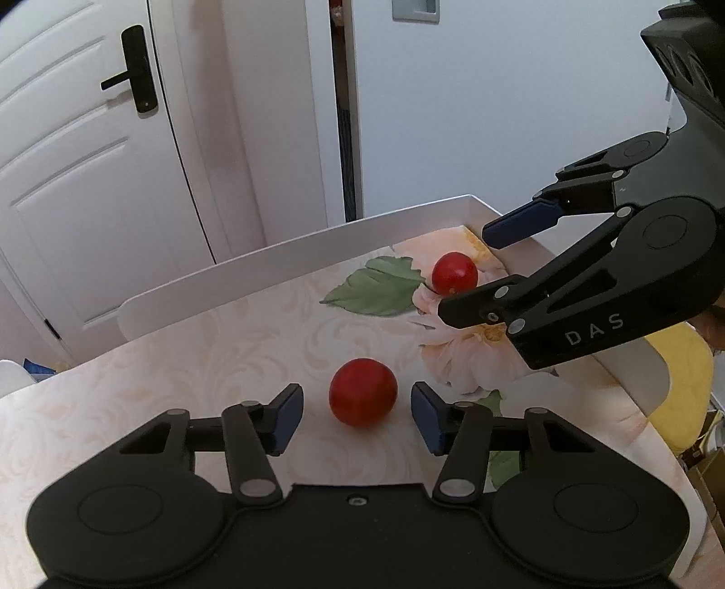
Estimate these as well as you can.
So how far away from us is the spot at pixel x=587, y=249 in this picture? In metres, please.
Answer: 0.099
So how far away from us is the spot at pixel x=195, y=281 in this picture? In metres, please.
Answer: 0.196
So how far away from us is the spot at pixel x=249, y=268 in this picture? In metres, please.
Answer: 0.207
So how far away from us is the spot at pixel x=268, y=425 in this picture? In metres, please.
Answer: 0.100
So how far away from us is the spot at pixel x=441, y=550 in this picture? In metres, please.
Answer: 0.044
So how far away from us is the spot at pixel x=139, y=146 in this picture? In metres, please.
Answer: 0.686
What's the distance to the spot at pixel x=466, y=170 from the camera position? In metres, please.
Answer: 0.298
